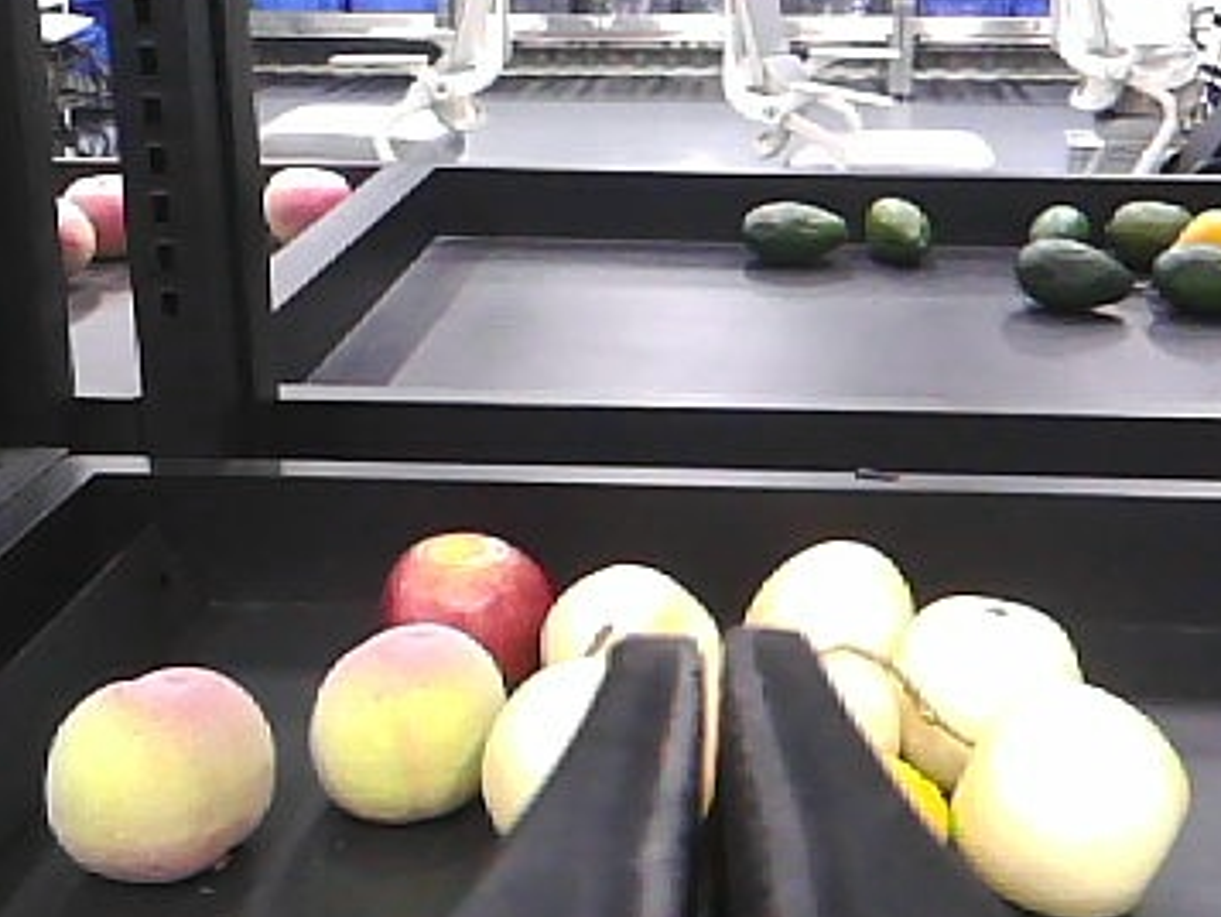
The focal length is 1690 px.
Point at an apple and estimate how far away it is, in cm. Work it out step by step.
Position in the image: (165, 754)
Edges: (46, 775), (275, 775)
Apparent span = 275 - 46 = 229 px
Physical span ≈ 8.1 cm
Depth = focal length × physical span / apparent span = 1690 × 8.1 / 229 = 59.8 cm
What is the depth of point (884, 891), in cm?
8.2
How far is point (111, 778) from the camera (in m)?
0.610
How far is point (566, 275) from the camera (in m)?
1.485
